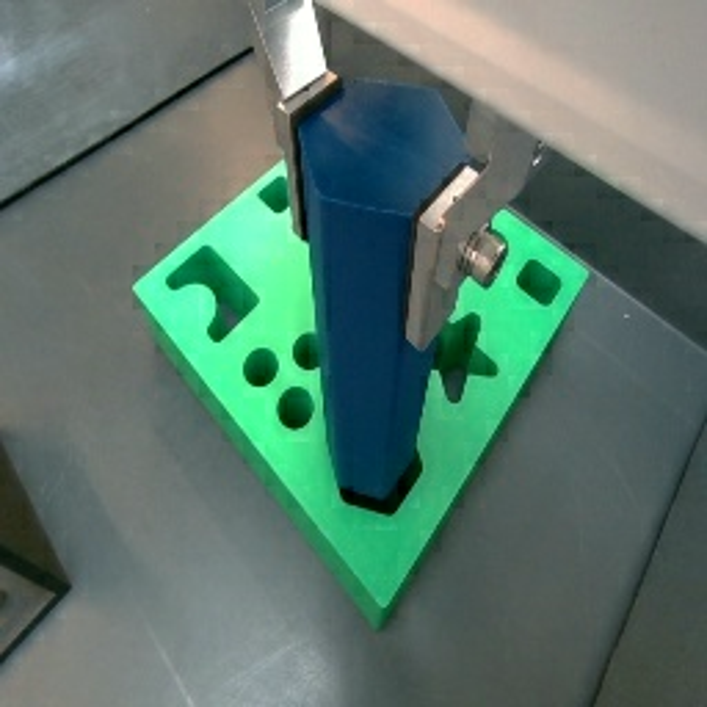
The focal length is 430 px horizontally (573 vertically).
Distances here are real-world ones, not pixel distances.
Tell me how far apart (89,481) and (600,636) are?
333mm

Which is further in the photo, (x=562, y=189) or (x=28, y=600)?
(x=562, y=189)

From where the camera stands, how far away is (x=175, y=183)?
1.384ft

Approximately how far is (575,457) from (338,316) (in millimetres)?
235

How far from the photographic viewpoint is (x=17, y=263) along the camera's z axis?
0.376 m

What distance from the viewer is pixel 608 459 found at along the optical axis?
0.988 feet

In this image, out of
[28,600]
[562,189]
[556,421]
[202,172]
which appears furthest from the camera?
[202,172]

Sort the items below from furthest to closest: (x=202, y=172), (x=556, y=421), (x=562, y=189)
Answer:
(x=202, y=172) → (x=562, y=189) → (x=556, y=421)

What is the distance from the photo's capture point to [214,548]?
0.896 ft

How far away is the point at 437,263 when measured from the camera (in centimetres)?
12.1

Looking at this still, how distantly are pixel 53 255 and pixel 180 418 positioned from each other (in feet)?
0.610

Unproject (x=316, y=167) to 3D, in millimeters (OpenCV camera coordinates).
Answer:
(-9, -42, 128)

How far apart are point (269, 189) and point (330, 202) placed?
0.246 meters

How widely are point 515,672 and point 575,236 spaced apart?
0.901 ft

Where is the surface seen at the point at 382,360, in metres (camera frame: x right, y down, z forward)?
(0.013, 0.002, 0.155)

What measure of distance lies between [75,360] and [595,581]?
0.386 metres

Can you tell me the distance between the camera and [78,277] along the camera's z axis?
370mm

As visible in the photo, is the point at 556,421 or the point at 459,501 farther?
the point at 556,421

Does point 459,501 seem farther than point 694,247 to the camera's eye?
No

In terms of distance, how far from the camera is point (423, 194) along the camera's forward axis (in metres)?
0.121

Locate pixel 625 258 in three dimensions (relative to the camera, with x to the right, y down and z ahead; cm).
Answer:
(23.4, -6.0, 35.7)

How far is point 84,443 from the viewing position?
30.3 centimetres

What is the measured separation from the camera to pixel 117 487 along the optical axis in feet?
0.950
